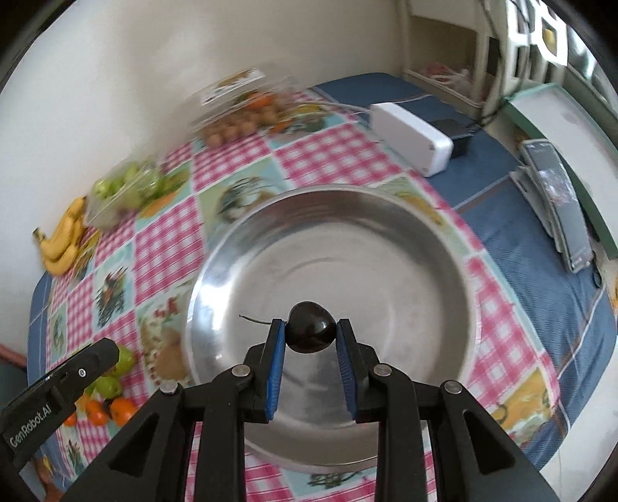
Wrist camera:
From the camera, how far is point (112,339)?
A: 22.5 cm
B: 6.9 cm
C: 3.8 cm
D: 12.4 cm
A
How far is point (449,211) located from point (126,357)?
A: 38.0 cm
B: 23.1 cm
A
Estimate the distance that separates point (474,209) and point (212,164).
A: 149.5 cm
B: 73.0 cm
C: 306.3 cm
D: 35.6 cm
D
